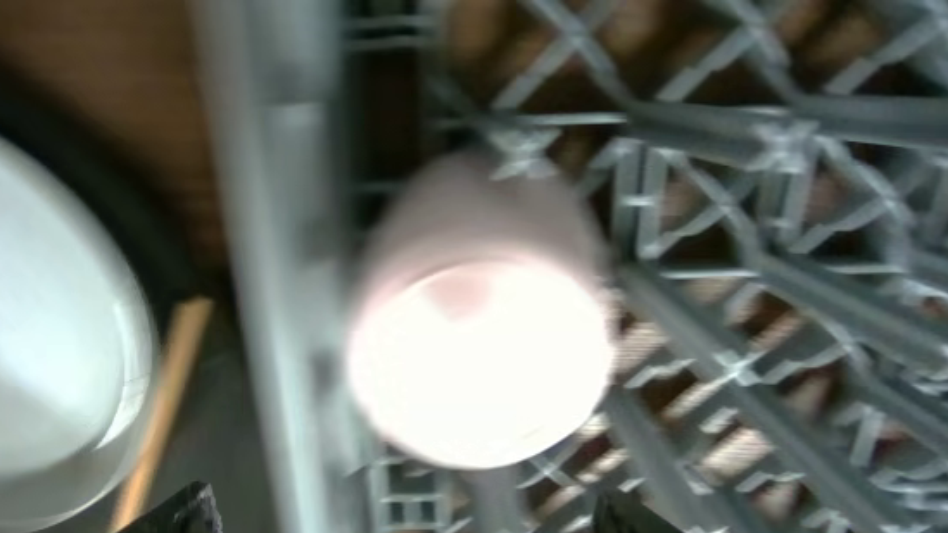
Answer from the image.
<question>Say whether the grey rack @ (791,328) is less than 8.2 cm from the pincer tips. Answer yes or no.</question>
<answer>no</answer>
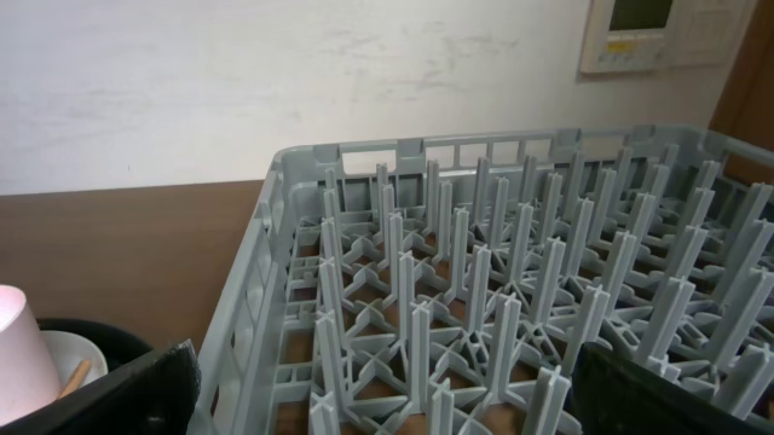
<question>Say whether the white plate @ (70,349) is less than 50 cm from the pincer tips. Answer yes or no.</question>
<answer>yes</answer>
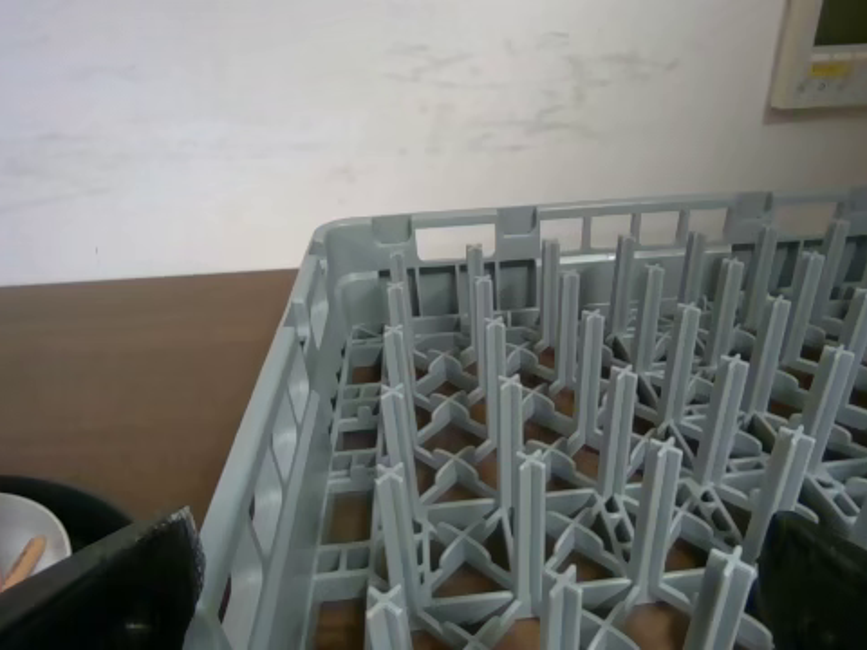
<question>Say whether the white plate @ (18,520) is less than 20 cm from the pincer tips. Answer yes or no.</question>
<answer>no</answer>
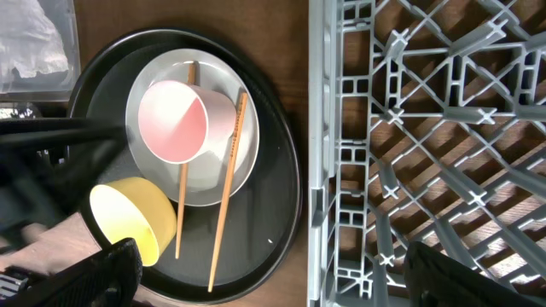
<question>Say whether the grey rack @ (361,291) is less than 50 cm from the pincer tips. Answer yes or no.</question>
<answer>yes</answer>
